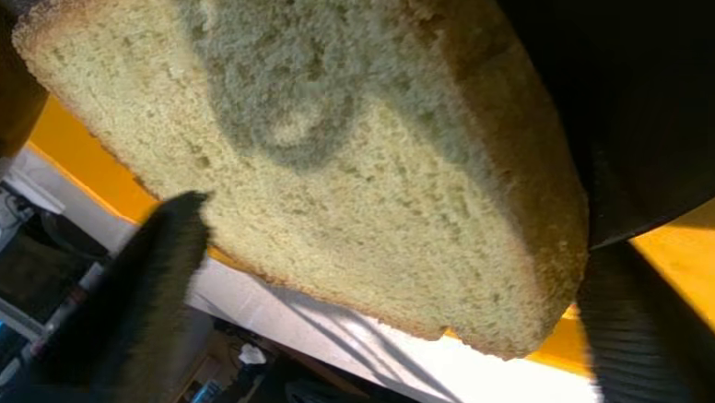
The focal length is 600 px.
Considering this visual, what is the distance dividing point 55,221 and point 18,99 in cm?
68.4

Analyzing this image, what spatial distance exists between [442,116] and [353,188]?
31 millimetres

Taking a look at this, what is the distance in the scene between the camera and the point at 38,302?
104.6 centimetres

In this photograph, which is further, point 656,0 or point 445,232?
point 445,232

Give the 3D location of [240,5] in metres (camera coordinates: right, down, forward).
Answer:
(-0.018, -0.030, 0.094)

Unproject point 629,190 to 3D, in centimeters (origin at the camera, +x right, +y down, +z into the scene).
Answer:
(4.3, -0.2, 9.6)

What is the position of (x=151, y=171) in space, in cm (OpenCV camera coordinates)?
(-5.9, -0.9, 16.9)

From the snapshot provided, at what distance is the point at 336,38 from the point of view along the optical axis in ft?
0.29

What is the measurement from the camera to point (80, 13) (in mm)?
127

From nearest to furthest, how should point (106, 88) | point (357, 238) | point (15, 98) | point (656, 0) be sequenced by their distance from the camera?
point (656, 0) < point (357, 238) < point (106, 88) < point (15, 98)

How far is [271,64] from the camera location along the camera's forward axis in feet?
0.33

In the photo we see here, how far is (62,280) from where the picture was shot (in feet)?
3.50

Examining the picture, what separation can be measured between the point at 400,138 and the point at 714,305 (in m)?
0.09

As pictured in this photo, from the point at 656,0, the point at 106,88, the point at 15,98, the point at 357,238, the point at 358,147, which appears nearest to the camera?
the point at 656,0

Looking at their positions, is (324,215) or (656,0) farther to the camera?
(324,215)

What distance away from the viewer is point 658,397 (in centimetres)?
8.3

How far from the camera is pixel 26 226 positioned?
942mm

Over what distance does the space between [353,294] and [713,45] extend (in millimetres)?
102

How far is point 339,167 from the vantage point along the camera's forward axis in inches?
4.31

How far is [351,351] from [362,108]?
378 mm

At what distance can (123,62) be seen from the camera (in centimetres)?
13.0

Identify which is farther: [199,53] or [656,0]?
[199,53]

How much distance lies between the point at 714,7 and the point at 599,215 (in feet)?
0.13
